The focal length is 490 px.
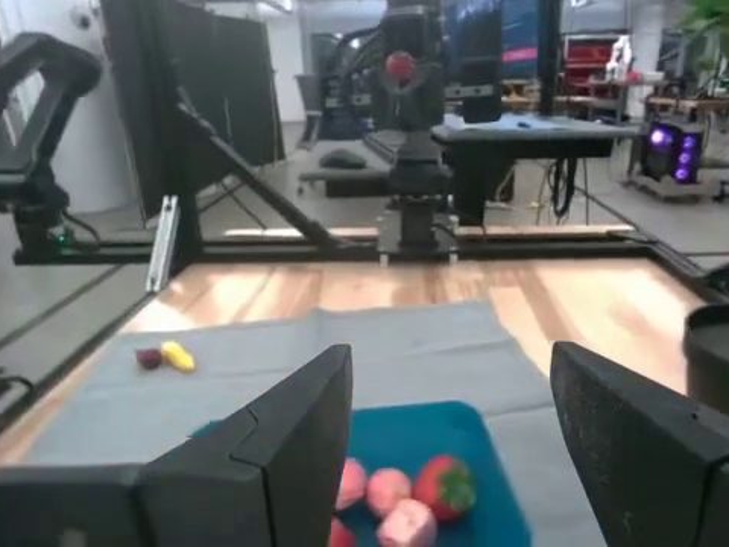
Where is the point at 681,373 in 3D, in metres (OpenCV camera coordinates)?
(0.312, 0.098, 0.458)

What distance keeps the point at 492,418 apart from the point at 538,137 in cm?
88.8

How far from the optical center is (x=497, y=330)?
0.556 m

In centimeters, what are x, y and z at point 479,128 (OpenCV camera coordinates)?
(27.0, -34.0, 113.6)

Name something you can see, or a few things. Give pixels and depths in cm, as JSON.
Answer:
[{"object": "blue tupperware", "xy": [427, 433], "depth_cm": 33.1}]

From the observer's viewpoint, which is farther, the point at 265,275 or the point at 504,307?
the point at 265,275

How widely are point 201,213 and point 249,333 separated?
29.4 cm

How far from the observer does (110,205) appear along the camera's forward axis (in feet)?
13.536

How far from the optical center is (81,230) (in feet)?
2.902

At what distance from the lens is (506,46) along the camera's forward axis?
106.2 cm

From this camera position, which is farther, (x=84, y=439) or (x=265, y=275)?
(x=265, y=275)

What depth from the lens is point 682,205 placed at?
3957mm

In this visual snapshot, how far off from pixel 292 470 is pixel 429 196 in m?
0.709

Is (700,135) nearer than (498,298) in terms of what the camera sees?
No

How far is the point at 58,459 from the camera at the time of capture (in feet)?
1.311

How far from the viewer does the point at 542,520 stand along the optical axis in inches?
12.44

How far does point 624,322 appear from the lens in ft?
1.832

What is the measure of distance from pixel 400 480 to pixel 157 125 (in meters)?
0.632
